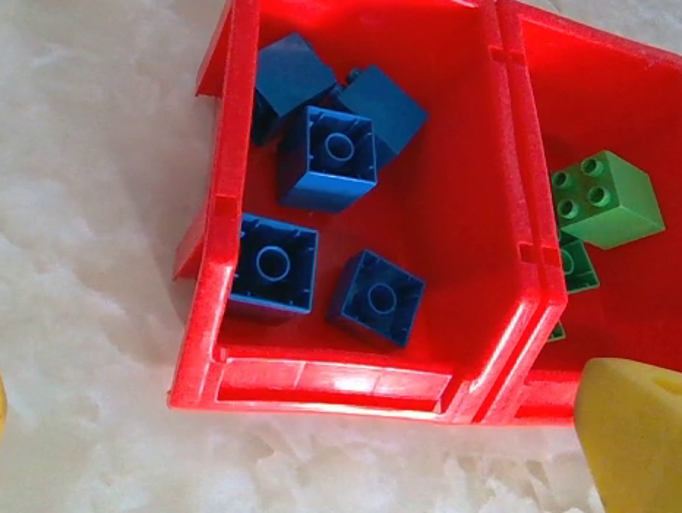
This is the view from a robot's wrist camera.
The answer for where the green lego seen at <605, 198> is vertically in the image relative to the blue lego seen at <376, 298> is up.
For the green lego seen at <605, 198> to get to the blue lego seen at <376, 298>, it must be dragged across the image to the left.
